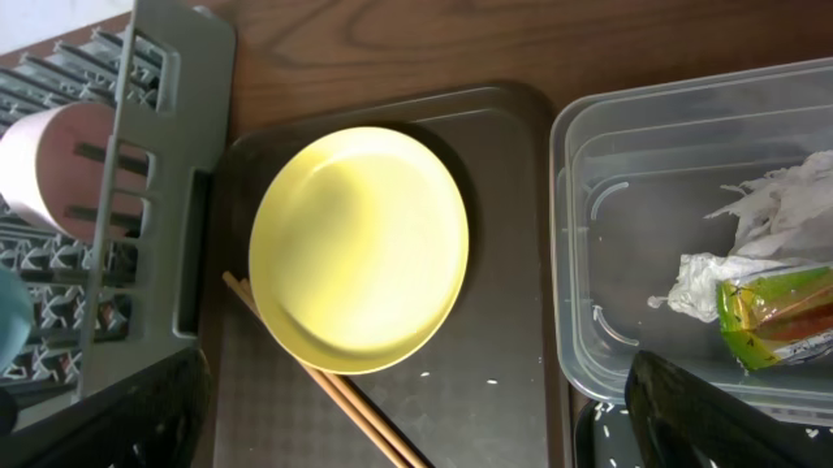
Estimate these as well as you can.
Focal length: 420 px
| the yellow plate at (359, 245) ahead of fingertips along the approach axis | 22.6 cm |
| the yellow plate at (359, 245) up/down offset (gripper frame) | Down: 7.6 cm |
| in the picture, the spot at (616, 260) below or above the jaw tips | Above |
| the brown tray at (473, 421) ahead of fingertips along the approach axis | 13.1 cm |
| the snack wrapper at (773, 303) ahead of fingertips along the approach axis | 10.6 cm |
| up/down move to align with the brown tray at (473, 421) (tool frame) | Down: 16.0 cm |
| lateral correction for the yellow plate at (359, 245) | Left: 4.3 cm |
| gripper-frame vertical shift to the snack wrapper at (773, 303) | Down: 4.9 cm |
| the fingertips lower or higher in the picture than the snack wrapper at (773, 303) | Lower |
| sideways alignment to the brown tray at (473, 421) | Right: 3.9 cm |
